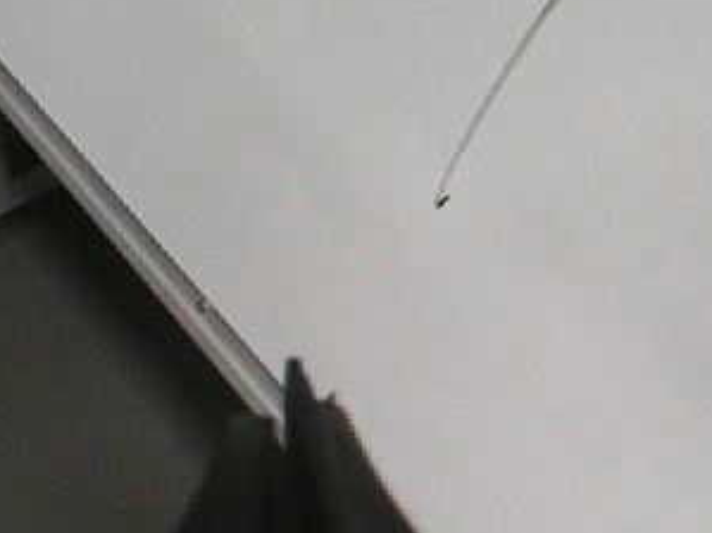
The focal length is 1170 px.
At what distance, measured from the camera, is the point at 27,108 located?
1.797 feet

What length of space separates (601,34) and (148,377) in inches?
39.69

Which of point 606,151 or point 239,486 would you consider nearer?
point 239,486

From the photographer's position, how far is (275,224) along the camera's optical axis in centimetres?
45.9

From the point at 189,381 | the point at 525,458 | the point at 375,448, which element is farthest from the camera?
the point at 189,381

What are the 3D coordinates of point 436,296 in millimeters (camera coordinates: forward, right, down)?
(415, 28, 10)

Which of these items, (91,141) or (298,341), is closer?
(298,341)

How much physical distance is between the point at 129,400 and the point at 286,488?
1.22 m

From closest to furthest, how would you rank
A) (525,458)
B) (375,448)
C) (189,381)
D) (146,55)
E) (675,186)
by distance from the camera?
(675,186), (525,458), (375,448), (146,55), (189,381)

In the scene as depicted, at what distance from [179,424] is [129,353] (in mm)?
107

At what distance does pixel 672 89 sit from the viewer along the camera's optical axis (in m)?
0.35

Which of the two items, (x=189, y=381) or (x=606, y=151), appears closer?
(x=606, y=151)

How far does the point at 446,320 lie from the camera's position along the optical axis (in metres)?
0.41

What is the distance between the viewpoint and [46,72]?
53.9cm

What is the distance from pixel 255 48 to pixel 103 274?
3.157 feet

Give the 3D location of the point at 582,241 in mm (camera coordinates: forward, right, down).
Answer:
(378, 71, -8)

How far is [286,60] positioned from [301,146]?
0.03 meters

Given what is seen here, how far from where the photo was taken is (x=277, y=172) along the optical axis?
1.494 ft

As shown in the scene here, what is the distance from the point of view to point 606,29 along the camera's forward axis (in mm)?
365

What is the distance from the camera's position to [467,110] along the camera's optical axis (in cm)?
39.9

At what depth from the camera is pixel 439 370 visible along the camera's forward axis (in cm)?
41.9

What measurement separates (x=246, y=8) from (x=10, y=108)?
6.19 inches

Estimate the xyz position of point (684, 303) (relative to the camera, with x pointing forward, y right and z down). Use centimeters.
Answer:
(35.9, 9.7, 1.0)
